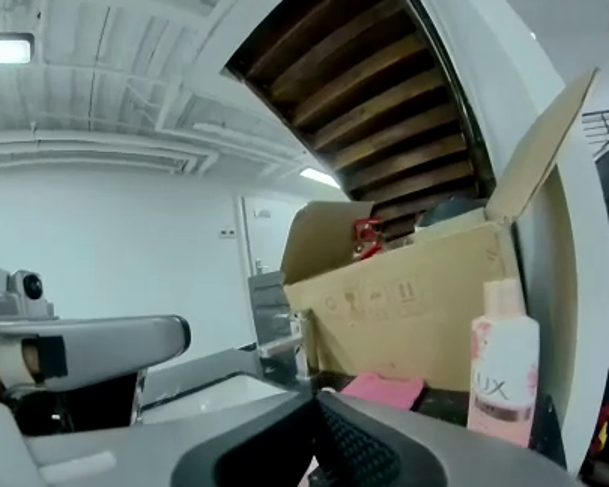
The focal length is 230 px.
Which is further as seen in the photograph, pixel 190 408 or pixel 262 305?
pixel 262 305

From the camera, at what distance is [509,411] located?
11.0 centimetres

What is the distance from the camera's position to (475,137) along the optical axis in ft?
5.70

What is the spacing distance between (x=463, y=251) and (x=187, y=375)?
2.622 ft

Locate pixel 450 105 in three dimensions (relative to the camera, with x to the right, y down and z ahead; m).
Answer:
(1.029, -1.048, 1.403)

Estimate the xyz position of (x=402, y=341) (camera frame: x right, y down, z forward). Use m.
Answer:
(0.178, 0.175, 0.365)

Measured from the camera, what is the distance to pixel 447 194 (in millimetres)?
1963

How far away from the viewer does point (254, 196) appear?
3133mm

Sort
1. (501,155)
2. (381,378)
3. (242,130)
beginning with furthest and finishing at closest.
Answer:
(242,130) > (501,155) > (381,378)

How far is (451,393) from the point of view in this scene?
0.973ft

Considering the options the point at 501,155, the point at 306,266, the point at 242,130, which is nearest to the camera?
the point at 306,266

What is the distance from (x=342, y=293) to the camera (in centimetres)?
45.0

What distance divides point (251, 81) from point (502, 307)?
6.853 feet

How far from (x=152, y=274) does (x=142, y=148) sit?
1234 millimetres

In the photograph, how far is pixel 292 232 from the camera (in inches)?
22.30

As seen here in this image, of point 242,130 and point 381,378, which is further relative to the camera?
point 242,130

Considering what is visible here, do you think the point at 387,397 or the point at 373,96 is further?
the point at 373,96

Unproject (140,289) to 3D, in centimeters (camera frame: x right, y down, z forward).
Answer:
(-163.9, 39.9, 198.3)

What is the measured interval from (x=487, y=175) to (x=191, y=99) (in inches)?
106.25

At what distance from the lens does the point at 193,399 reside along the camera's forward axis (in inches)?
17.80

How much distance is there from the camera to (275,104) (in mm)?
1776

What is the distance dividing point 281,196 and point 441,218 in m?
2.64

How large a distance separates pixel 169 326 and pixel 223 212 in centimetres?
286.4
